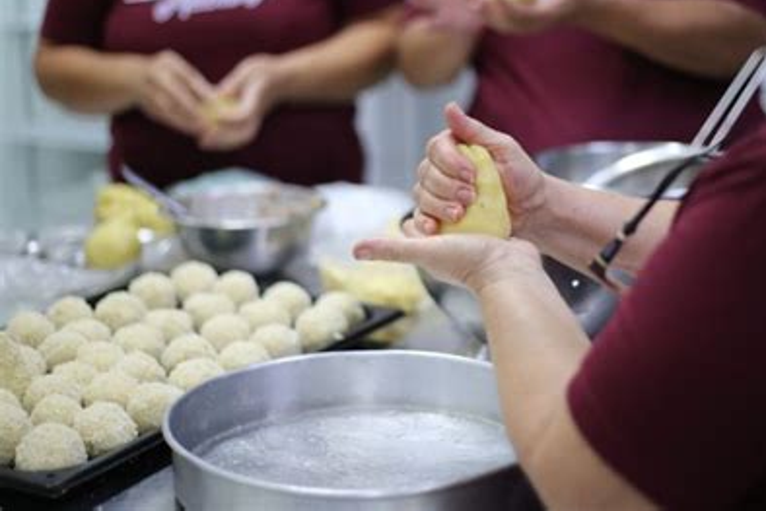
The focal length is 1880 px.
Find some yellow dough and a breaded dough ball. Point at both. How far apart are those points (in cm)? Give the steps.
Yellow dough: pixel (485, 201), depth ≈ 163.8 cm
Breaded dough ball: pixel (49, 447), depth ≈ 164.3 cm
Difference in the image plane ≈ 43.8 cm
Depth difference = 164.3 - 163.8 = 0.5 cm
Straight-line distance = √(difference in the image plane² + depth difference²) = √(43.8² + 0.5²) = 43.8 cm
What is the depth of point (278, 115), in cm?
254.9
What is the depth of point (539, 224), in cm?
171.3
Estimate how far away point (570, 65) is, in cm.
244.6
